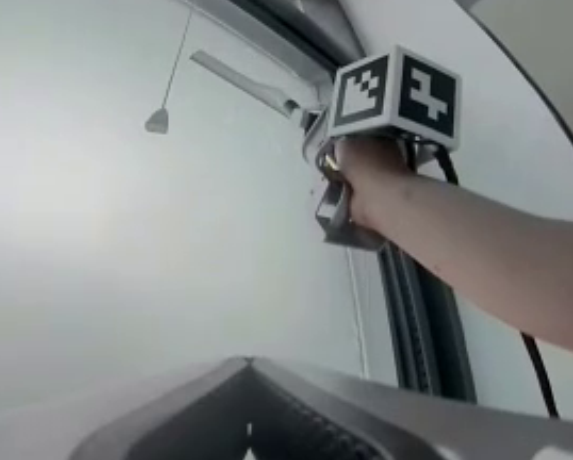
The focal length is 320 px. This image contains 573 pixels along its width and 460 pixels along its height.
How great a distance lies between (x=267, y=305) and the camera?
0.352 m

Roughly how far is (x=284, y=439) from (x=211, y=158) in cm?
34.3

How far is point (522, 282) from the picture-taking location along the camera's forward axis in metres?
0.176

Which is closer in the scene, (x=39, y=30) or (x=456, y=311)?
(x=39, y=30)

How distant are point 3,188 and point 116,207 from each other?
9.9cm

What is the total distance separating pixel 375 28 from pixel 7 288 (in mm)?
901

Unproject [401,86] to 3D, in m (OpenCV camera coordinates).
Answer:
(0.081, -0.098, 0.206)

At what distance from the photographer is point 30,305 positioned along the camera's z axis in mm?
188

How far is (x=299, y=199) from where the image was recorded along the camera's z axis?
0.478 meters

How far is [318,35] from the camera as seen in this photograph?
570mm

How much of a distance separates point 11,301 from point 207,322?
16.7 centimetres

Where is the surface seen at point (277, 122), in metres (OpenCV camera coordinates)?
(-0.013, -0.183, 0.527)

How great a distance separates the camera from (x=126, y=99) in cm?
32.1

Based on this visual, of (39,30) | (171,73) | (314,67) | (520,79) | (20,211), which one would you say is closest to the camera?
(20,211)

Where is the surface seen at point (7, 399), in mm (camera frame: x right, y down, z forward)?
(-179, 116, 153)

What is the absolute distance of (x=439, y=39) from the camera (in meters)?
0.575

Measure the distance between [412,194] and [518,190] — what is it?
30.6 centimetres

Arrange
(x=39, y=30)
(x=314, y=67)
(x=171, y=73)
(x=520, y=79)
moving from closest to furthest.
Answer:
1. (x=39, y=30)
2. (x=171, y=73)
3. (x=520, y=79)
4. (x=314, y=67)

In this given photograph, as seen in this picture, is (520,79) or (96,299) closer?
(96,299)

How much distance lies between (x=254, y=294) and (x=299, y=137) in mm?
319

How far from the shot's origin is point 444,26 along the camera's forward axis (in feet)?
1.870

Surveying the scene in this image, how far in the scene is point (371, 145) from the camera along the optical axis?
256mm

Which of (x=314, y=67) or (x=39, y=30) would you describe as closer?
(x=39, y=30)
